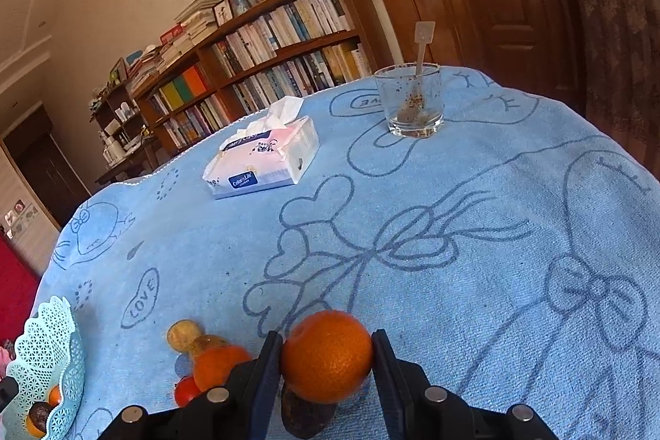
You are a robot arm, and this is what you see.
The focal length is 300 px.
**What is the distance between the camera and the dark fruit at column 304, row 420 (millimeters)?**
127 millimeters.

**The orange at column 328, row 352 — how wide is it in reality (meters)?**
0.033 meters.

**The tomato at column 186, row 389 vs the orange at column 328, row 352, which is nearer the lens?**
The orange.

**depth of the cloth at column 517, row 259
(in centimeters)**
16.2 centimeters.

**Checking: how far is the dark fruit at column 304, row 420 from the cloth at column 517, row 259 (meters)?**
0.158 meters.

